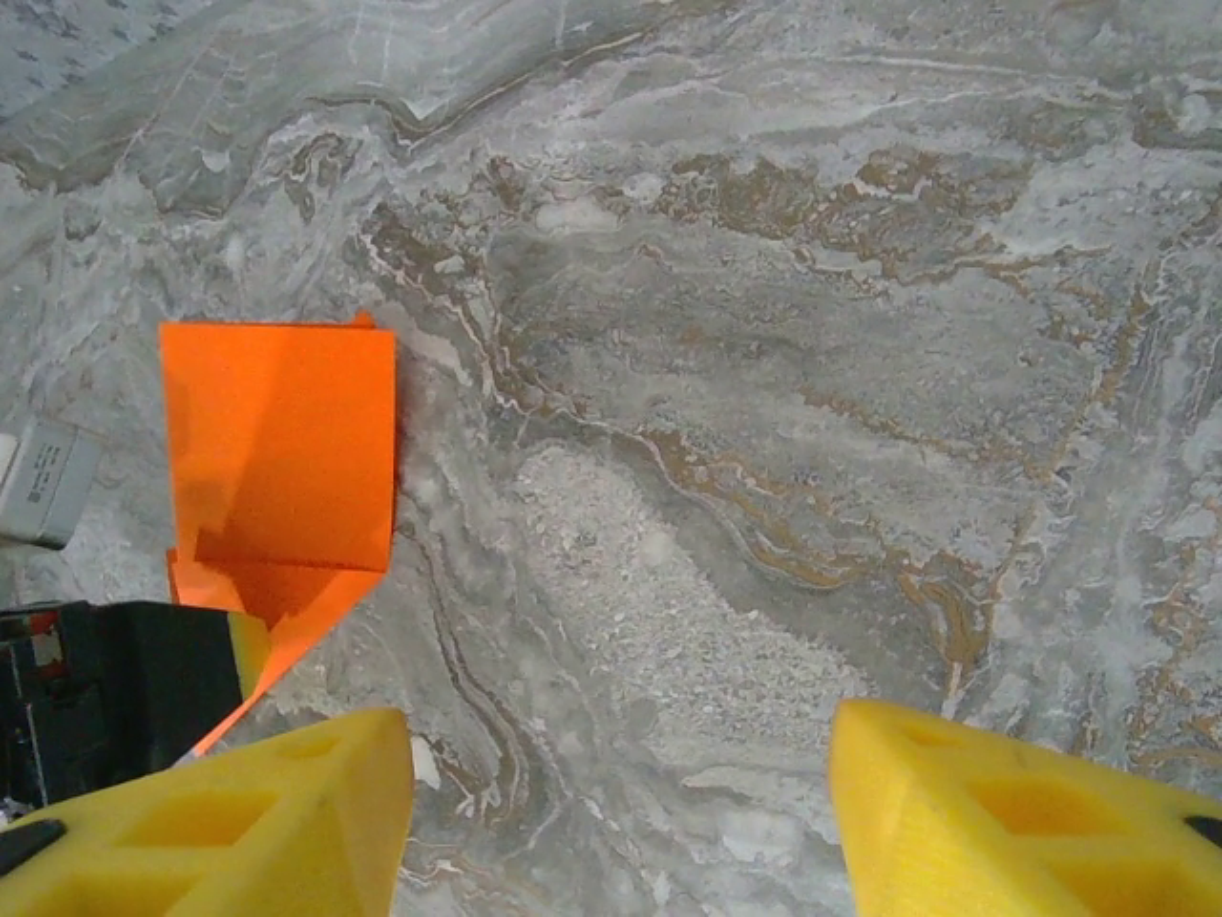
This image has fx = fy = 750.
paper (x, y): (283, 449)
